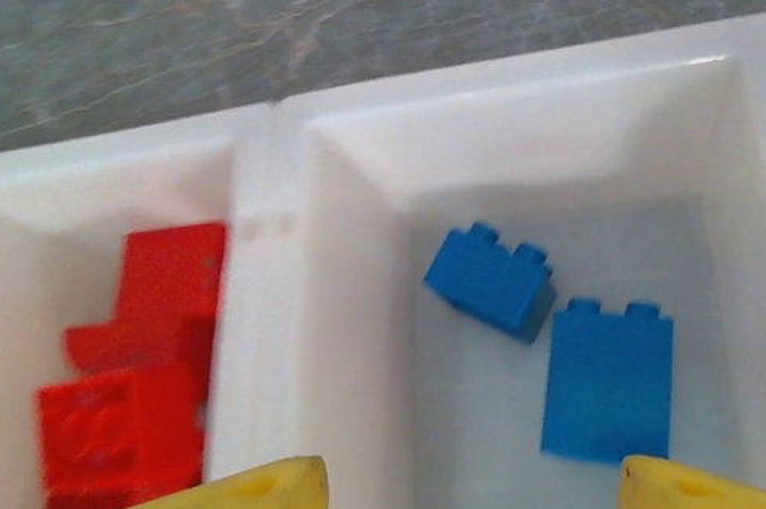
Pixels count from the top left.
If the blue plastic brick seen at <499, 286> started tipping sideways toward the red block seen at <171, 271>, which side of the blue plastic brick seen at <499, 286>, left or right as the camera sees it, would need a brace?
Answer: left
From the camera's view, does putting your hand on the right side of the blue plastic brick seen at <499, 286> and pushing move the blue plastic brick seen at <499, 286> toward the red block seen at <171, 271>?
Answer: yes
